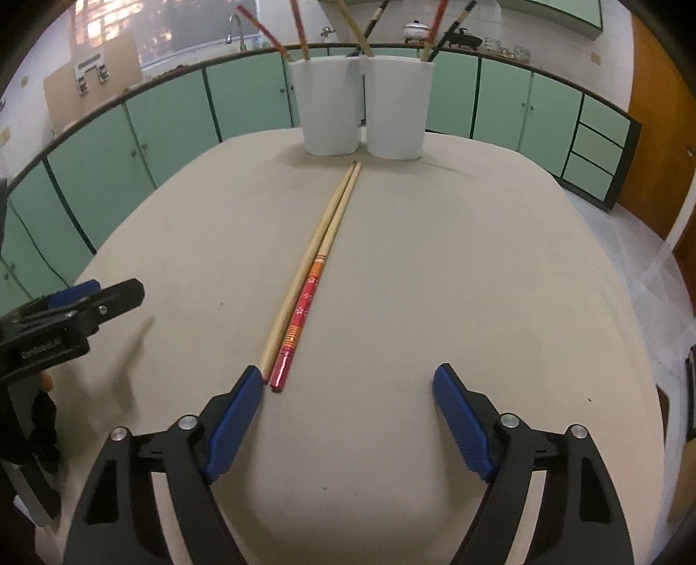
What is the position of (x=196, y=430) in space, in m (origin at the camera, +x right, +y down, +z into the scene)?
(-0.046, 0.041, 0.064)

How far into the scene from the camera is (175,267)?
0.18 meters

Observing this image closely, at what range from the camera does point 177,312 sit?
0.15 m

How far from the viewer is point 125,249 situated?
0.692ft

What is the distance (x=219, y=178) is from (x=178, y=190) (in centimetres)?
6.5

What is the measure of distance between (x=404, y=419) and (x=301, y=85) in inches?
12.03

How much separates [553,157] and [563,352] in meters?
1.97

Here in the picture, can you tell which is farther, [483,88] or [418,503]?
[483,88]

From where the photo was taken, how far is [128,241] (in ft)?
0.72

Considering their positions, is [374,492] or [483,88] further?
[483,88]

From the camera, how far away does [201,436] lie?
0.212 ft

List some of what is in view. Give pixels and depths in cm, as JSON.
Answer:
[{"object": "beige table", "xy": [478, 261], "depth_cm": 16.4}]

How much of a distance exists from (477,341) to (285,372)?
9.9 cm

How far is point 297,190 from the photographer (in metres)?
0.24

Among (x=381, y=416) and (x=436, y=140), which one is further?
(x=436, y=140)

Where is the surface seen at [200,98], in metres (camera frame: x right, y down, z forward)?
(-0.735, -0.984, 0.908)

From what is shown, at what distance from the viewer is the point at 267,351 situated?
0.13 metres

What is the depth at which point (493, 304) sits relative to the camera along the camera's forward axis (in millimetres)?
142
